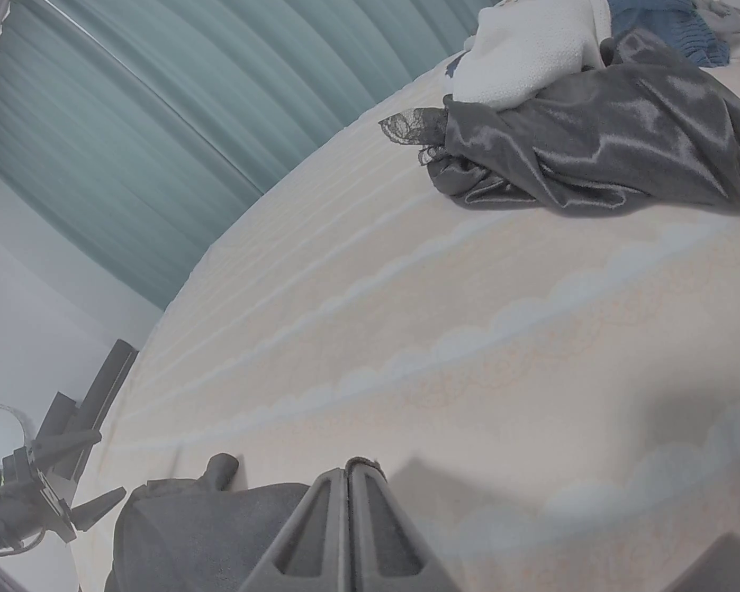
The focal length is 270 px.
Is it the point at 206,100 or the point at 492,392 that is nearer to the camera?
the point at 492,392

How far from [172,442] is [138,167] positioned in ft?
6.13

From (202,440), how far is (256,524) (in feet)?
0.47

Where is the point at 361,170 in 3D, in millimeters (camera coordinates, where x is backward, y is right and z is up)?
(-404, -11, 192)

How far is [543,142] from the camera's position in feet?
0.43

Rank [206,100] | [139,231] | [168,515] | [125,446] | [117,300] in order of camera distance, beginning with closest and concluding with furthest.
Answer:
[168,515] → [125,446] → [206,100] → [139,231] → [117,300]

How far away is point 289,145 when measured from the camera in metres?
1.32

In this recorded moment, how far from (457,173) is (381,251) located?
0.257 feet

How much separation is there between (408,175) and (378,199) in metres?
0.04

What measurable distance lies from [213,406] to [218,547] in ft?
0.51

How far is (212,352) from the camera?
12.24 inches

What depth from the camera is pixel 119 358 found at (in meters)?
1.66

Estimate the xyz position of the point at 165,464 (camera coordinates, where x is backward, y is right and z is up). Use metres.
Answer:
(-0.210, -0.217, -0.176)

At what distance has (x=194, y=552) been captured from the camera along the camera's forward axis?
0.09 m

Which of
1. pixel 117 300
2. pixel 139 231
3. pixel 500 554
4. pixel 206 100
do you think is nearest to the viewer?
pixel 500 554

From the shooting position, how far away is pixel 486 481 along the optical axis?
0.08 metres

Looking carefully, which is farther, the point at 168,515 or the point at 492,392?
the point at 168,515

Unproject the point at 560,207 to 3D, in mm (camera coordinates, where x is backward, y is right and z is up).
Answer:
(-126, 98, 47)

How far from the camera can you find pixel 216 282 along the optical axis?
1.858 feet

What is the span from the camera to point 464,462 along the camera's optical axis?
0.09 metres

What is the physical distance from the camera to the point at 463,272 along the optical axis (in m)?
0.15

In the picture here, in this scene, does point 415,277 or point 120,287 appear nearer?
point 415,277

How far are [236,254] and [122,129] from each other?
1510 millimetres
